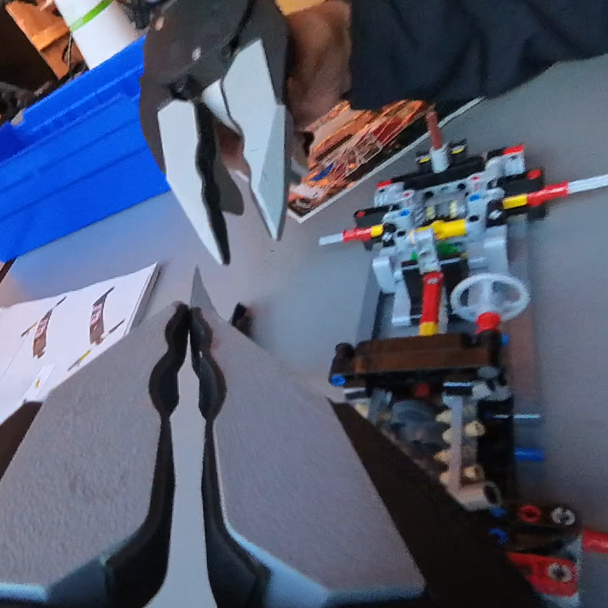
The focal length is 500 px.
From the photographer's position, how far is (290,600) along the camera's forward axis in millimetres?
64

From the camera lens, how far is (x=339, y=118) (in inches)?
18.42

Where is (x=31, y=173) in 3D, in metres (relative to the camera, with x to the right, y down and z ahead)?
(-0.280, -0.134, 0.477)

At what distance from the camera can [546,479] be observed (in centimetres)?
19.2

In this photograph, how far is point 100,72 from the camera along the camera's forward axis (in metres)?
0.616

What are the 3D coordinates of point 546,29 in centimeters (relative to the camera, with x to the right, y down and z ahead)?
(14.0, -16.7, 37.6)

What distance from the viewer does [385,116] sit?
17.15 inches

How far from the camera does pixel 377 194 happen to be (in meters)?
0.316

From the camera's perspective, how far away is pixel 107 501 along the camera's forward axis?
6.8 cm

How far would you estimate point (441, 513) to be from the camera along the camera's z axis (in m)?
0.078

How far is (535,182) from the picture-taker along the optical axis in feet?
0.885

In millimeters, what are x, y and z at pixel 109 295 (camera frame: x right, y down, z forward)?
(-166, -7, 398)
